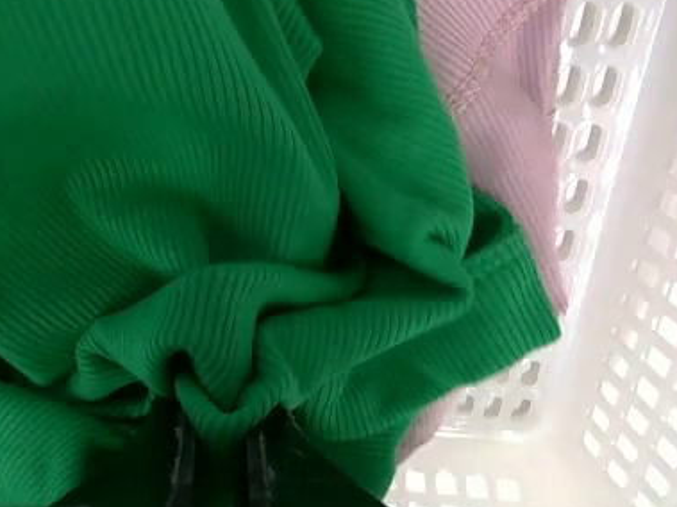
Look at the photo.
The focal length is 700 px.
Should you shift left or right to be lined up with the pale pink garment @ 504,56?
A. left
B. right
B
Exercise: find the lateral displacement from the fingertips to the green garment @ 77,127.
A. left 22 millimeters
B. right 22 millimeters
A
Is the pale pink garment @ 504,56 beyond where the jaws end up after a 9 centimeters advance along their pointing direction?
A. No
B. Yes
A
